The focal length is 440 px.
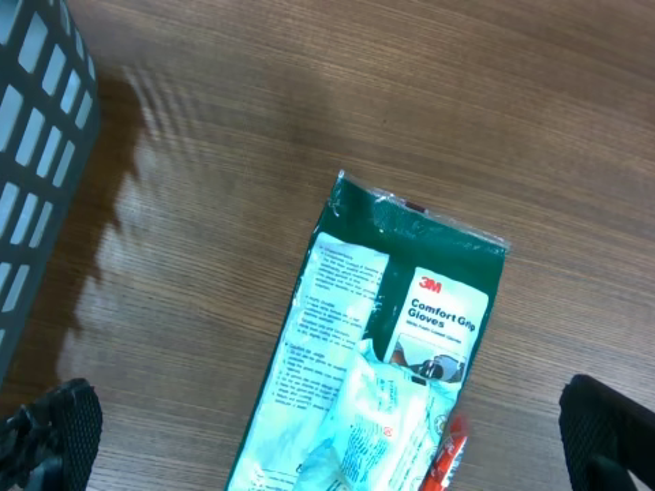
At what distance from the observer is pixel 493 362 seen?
319 millimetres

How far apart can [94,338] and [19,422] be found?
239 millimetres

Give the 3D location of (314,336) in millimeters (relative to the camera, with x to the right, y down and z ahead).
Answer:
(-9, 59, 290)

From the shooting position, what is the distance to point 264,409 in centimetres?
27.9

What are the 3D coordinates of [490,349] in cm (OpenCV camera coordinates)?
(11.8, 7.6, 31.9)

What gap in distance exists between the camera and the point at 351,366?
273mm

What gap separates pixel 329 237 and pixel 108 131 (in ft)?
0.554

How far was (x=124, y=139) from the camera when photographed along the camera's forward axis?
0.305 meters

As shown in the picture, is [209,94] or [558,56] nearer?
[209,94]

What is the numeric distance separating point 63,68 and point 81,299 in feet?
0.475

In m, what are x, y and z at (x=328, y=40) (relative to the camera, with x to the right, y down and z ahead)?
(0.000, -0.155, 0.333)

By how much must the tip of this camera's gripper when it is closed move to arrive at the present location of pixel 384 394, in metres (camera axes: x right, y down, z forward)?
(0.033, 0.054, 0.165)

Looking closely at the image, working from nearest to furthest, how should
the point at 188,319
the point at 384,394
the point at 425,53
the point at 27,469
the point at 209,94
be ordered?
the point at 27,469 → the point at 384,394 → the point at 188,319 → the point at 209,94 → the point at 425,53

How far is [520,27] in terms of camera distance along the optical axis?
1.169ft

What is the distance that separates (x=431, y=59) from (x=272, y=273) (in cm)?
20.6

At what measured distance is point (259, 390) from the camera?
28.9 centimetres

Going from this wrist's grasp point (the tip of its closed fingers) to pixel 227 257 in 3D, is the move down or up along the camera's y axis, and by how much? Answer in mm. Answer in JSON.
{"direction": "up", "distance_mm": 26}

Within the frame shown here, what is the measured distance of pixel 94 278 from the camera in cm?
29.2

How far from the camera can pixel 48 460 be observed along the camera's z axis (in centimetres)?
7.8

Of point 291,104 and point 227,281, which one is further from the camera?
point 291,104

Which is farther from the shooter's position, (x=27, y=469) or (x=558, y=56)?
(x=558, y=56)

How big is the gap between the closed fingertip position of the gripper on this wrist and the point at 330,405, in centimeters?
20.2

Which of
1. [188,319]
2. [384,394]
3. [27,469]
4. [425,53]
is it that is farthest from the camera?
[425,53]

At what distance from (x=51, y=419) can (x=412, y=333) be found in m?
0.246

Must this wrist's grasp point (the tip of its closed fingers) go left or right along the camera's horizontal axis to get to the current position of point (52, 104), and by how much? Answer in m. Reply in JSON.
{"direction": "left", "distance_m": 0.135}

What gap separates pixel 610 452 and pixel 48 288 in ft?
1.029

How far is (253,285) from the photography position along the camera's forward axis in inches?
11.97
